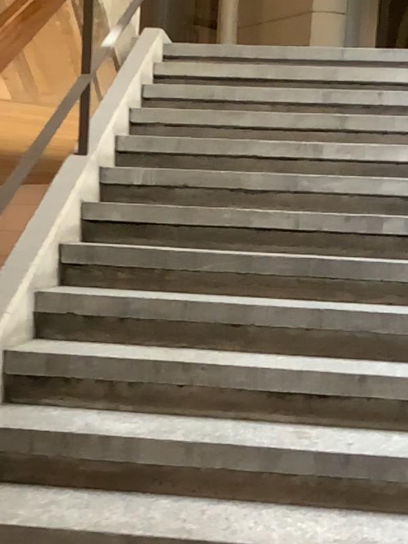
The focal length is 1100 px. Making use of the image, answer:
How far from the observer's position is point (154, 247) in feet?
12.7

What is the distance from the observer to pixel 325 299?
137 inches

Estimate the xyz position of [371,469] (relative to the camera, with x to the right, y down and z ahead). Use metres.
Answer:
(0.41, 0.49, 2.72)

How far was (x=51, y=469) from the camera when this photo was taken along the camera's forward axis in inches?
109

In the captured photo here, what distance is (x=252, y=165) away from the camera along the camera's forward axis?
446 cm

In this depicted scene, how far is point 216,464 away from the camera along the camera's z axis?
2.76 meters

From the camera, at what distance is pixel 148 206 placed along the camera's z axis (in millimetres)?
4183

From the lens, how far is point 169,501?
8.66 feet

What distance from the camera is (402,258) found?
3.72m

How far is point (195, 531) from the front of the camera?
2480 mm
